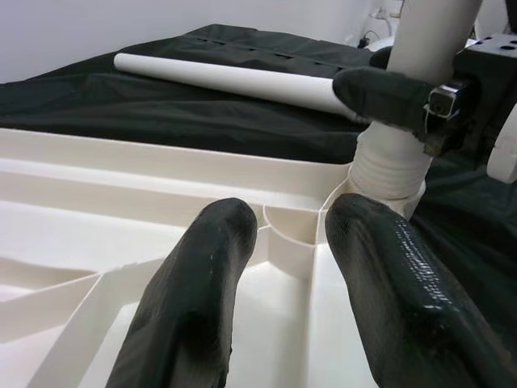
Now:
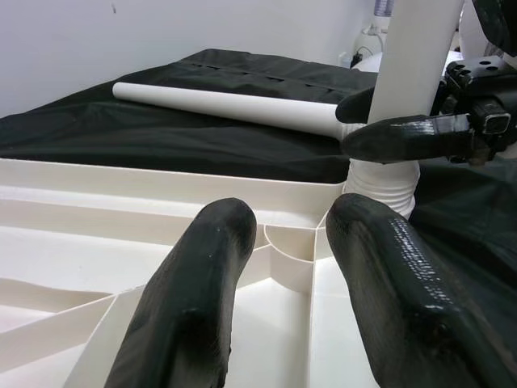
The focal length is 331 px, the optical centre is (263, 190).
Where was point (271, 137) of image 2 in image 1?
[277, 114]
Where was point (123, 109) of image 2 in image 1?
[125, 81]
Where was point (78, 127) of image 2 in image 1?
[78, 97]
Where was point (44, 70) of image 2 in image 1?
[43, 37]
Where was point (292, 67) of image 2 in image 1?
[300, 45]
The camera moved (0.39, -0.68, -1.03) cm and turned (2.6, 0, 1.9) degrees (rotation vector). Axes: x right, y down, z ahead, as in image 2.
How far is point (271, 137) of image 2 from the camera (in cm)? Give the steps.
Match in image 1: (277, 114)
Lens distortion: small
Without the rotation = (277, 114) rotated by (-2.6, 0, -1.9) degrees = (275, 129)
Shift in y = 129 - 137 = -8 px, too small to triangulate
Depth: about 36.0 cm
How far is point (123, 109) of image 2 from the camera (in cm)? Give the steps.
Match in image 1: (125, 81)
Lens distortion: small
Without the rotation = (125, 81) rotated by (-2.6, 0, -1.9) degrees = (124, 102)
Shift in y = 102 - 109 = -7 px, too small to triangulate
Depth: about 42.5 cm
